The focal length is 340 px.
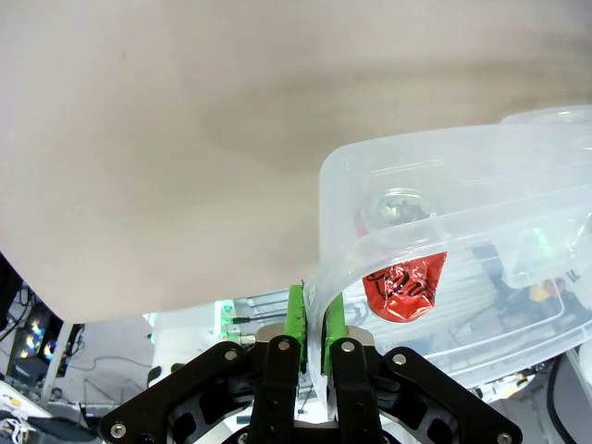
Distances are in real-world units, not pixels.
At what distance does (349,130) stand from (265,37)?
0.391 ft

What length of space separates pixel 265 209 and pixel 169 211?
107mm

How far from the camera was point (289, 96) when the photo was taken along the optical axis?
28.7 centimetres

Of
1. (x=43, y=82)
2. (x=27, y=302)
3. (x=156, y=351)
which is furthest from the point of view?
(x=27, y=302)

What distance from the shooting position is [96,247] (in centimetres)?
37.5

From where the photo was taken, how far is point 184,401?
8.6cm

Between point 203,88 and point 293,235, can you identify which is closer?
point 203,88

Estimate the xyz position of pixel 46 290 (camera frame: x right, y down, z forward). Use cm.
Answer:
(-39.3, 10.1, 42.0)

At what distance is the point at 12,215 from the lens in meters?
0.328

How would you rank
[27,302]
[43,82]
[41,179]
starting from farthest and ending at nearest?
[27,302] → [41,179] → [43,82]

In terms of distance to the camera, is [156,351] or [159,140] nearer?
[159,140]

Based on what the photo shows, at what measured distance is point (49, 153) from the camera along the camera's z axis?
288mm

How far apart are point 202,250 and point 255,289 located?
97mm

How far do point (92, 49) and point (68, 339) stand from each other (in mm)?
1744

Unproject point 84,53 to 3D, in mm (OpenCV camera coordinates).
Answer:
(-192, -158, 233)

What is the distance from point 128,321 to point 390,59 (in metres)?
2.067

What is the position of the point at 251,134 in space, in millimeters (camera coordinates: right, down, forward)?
(-42, -87, 307)

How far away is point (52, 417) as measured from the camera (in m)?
1.001

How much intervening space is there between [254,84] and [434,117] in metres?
0.180

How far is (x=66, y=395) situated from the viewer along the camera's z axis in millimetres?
2590

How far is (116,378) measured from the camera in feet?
7.667

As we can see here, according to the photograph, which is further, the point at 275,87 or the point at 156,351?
the point at 156,351

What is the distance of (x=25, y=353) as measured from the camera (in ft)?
4.945
